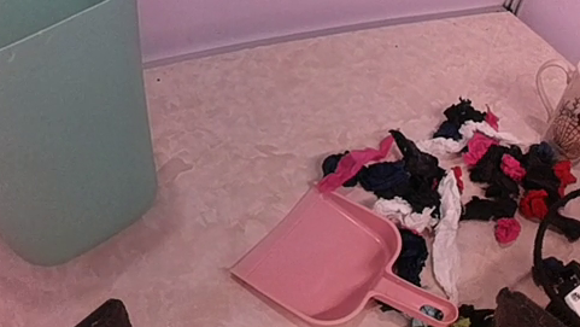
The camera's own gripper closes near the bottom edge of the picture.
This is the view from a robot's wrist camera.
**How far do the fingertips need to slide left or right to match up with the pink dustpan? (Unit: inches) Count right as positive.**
+0.6

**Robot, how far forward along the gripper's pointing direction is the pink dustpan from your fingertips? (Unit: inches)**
9.6

